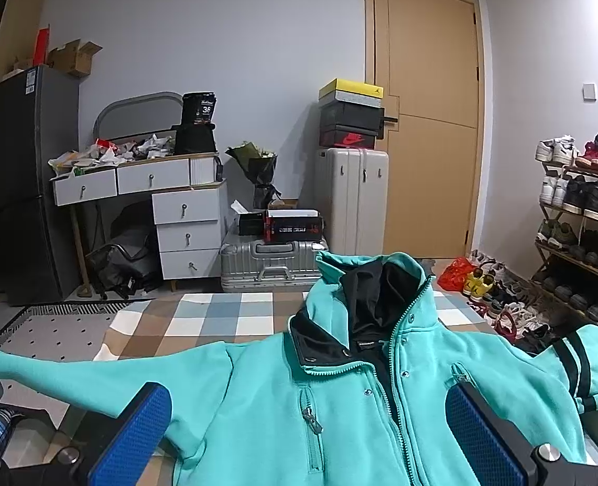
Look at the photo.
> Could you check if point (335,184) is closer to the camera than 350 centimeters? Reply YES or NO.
YES
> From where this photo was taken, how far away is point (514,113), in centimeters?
161.1 centimeters
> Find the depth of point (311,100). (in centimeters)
177.1 centimeters
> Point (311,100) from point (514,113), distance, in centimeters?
130.1 centimeters
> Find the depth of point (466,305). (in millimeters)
612 millimeters
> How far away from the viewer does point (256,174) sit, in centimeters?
166.6 centimeters
